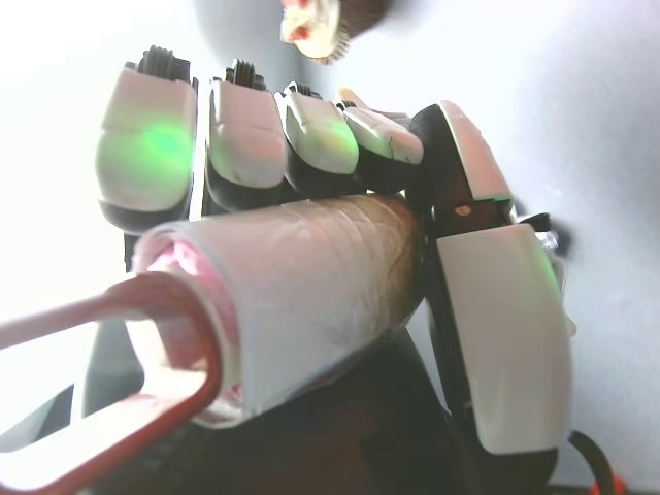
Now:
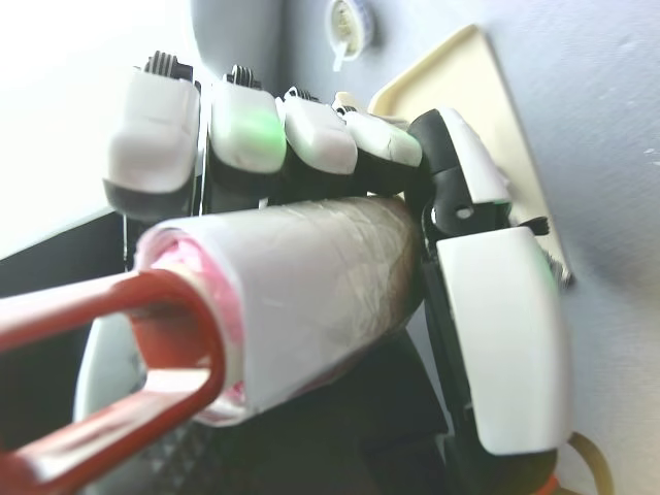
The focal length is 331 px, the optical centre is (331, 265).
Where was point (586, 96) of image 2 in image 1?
[496, 162]
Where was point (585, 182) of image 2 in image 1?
[518, 213]
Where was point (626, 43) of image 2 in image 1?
[505, 130]
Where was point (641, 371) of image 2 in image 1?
[621, 347]
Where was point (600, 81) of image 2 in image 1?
[501, 152]
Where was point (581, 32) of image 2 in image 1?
[480, 128]
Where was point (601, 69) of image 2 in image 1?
[498, 146]
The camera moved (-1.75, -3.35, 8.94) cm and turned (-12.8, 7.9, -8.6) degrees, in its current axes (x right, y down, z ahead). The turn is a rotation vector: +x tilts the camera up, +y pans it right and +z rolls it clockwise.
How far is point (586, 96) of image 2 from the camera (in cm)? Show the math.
Match in image 1: (496, 162)
Lens distortion: too large to triangulate
Depth by eye ≈ 15.3 cm
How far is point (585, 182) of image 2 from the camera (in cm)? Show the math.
Match in image 1: (518, 213)
Lens distortion: too large to triangulate
Depth by eye ≈ 17.3 cm
